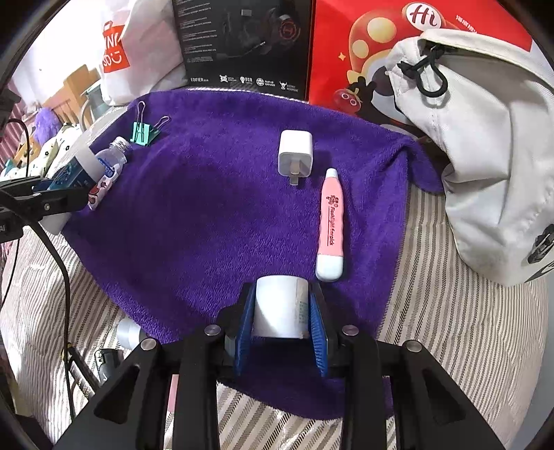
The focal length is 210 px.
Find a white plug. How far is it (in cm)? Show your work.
Location: (295, 160)
Opposite edges: (278, 156), (312, 159)
Apparent size = √((312 − 278)² + (159 − 156)²) = 34 px
True size ≈ 2.5 cm
Depth = focal length × true size ÷ apparent size = 210 × 2.5 ÷ 34 = 15.4 cm
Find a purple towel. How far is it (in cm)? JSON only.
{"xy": [200, 216], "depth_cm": 15.1}
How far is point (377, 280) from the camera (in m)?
0.102
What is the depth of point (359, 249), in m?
0.134
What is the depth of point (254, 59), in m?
0.204
